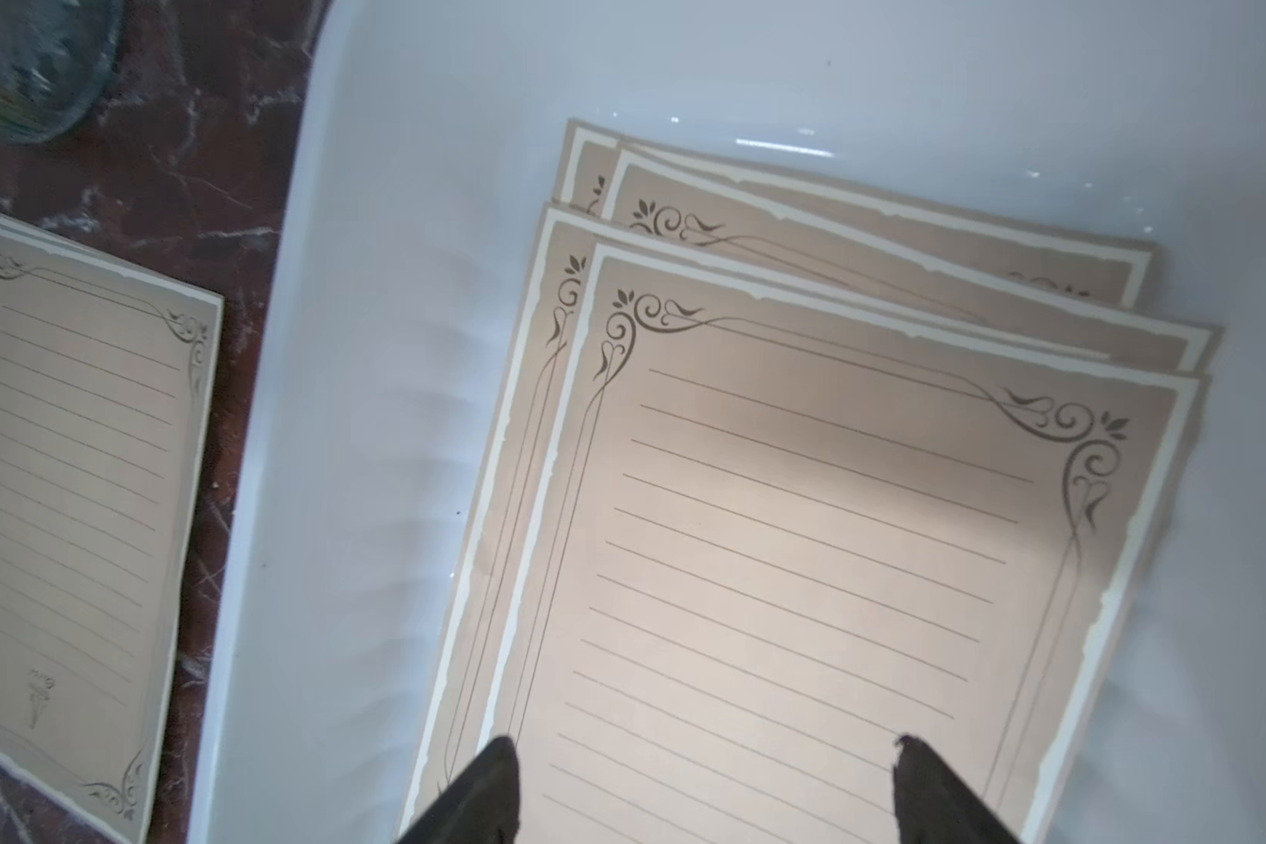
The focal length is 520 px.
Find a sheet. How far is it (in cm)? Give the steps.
Location: (97, 337)
Edge pixels: (101, 256), (101, 830)
Size in the image = 830 - 256 = 574 px
Actual size ≈ 26.2 cm
Depth = focal length × actual size / size in the image = 520 × 26.2 / 574 = 23.7 cm
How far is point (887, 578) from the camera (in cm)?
16.7
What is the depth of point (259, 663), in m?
0.149
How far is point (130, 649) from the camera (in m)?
0.249
